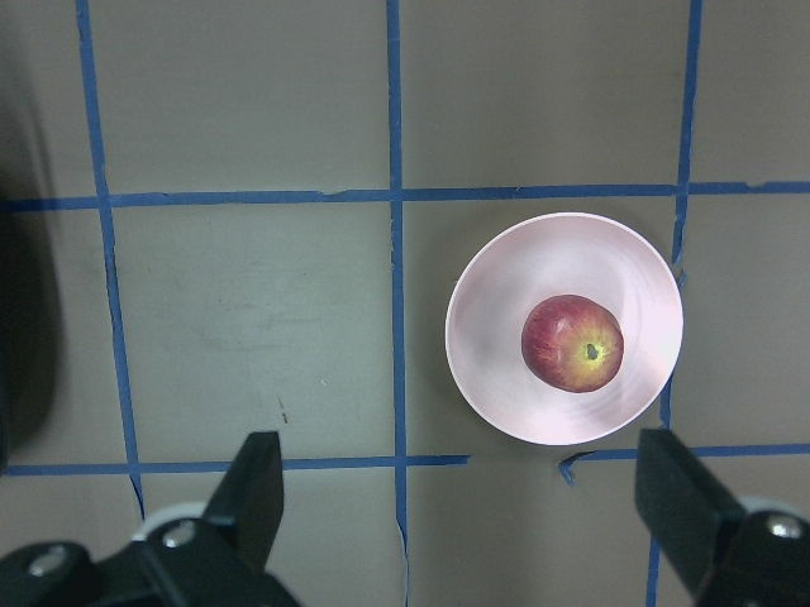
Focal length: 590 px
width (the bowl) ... 0.194 m
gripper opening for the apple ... 0.076 m
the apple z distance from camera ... 0.437 m
